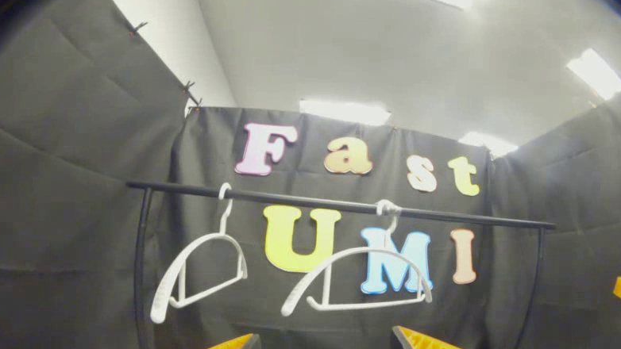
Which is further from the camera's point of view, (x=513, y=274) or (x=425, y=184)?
(x=425, y=184)

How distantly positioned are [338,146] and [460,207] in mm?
726

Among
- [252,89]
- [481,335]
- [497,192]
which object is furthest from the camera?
[252,89]

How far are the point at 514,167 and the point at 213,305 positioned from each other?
64.13 inches

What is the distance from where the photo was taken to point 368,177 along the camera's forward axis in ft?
3.998

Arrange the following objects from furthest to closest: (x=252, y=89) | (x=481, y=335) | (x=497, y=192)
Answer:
(x=252, y=89), (x=497, y=192), (x=481, y=335)

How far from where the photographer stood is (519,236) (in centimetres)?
86.9

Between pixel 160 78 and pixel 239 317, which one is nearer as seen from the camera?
pixel 239 317

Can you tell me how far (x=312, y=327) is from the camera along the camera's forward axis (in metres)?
0.793

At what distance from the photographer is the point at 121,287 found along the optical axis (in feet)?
2.298

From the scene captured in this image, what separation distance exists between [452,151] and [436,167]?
0.202m

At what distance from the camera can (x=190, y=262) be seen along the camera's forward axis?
92.4cm

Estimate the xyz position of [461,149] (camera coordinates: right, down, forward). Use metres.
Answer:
(0.908, -0.202, 1.342)

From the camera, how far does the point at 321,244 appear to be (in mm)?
1008

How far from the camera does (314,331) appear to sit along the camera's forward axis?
78.5 centimetres

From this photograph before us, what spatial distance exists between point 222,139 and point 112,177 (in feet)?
1.954

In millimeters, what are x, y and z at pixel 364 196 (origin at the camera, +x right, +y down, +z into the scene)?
(255, 113, 1168)

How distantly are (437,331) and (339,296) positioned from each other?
1.631ft

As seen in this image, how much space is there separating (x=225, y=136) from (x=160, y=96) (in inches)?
18.50

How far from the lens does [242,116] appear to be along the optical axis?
4.320ft

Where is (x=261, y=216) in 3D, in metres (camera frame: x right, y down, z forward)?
(-0.209, 0.198, 1.049)

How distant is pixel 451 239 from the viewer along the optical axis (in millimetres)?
999

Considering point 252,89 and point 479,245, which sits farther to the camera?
point 252,89
